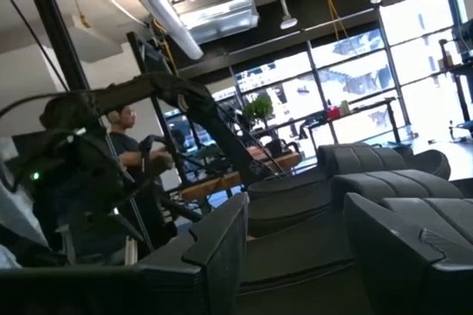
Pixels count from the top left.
Query: Test item: indicate whether the black slides at pixel [408, 189] is located left or right of the gripper.
Result: Right for the black slides at pixel [408, 189].
Query: Given the gripper's current pointing direction, how far ahead of the fingertips is the black slides at pixel [408, 189]?
Result: I'd say 2.9 inches.
